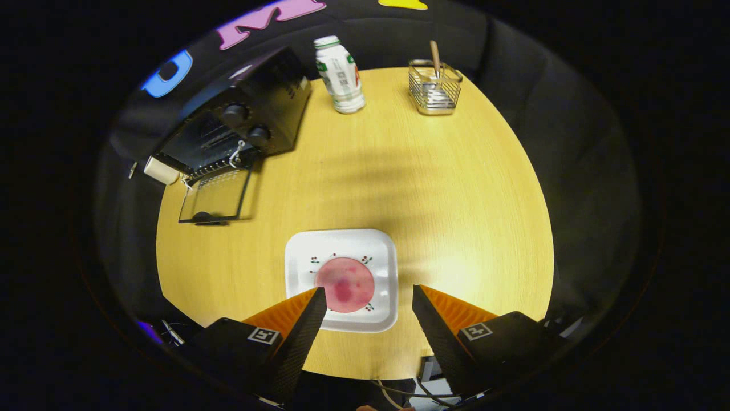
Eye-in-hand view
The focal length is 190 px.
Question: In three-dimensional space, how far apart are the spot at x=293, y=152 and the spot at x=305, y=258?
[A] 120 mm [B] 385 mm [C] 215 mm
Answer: C

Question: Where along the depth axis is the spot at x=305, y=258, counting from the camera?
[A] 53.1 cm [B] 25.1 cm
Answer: B

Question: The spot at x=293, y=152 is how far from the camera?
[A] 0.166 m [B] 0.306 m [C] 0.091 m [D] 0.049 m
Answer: B

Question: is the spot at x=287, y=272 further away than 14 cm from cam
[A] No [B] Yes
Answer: B

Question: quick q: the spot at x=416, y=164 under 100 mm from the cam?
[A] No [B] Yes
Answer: A

